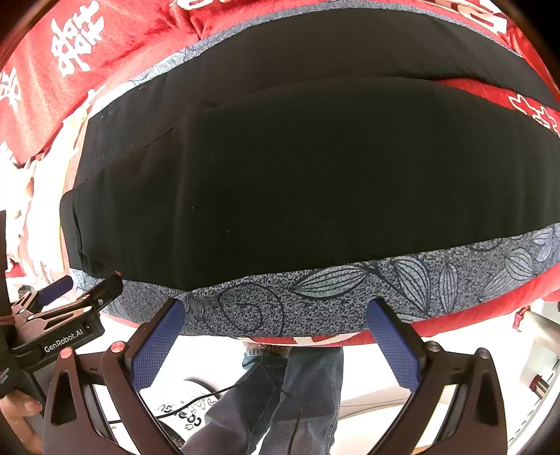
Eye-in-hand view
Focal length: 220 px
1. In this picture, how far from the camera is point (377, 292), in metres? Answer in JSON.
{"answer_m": 0.124}
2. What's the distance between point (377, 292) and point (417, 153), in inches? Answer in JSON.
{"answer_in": 3.5}
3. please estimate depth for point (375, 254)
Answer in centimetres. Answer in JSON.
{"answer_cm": 11.9}
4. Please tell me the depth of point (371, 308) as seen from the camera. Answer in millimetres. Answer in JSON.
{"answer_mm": 106}
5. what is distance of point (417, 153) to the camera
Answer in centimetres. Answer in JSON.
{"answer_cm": 10.0}
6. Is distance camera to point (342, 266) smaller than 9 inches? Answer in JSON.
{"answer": true}
